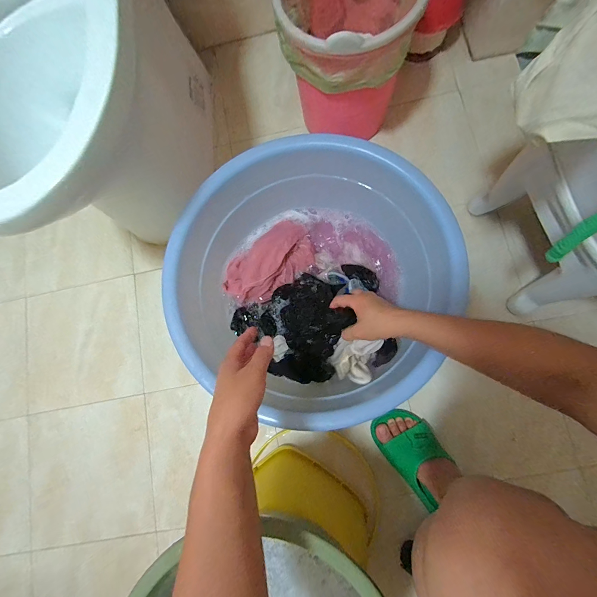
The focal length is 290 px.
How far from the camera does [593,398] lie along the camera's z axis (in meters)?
0.270

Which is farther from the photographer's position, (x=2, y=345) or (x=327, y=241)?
(x=2, y=345)

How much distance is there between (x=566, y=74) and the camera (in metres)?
0.246

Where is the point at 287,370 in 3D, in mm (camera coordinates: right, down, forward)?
(-23, 151, 595)

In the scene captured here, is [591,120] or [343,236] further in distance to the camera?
[343,236]

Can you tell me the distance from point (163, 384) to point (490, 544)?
669 millimetres

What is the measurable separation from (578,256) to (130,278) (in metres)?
0.893

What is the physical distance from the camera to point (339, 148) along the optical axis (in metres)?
0.524

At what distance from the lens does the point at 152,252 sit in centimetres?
74.7

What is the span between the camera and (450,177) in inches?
28.17

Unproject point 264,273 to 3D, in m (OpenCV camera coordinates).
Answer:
(-0.072, -0.052, 0.618)

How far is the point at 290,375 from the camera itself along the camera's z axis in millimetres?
591

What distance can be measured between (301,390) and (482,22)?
0.936m

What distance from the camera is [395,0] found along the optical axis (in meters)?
0.576

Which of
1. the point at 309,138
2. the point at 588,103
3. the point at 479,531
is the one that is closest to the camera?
the point at 479,531

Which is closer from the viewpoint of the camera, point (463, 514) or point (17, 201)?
point (463, 514)

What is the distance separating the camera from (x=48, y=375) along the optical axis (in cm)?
70.0

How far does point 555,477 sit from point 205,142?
3.447 ft

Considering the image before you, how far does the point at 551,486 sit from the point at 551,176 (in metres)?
0.572

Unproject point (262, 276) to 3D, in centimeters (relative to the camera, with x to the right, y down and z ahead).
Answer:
(-7.6, -4.4, 61.6)

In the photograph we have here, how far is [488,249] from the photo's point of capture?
652 millimetres

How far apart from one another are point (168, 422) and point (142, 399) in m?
0.080

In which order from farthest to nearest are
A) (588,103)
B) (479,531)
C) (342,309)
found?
(342,309) → (588,103) → (479,531)
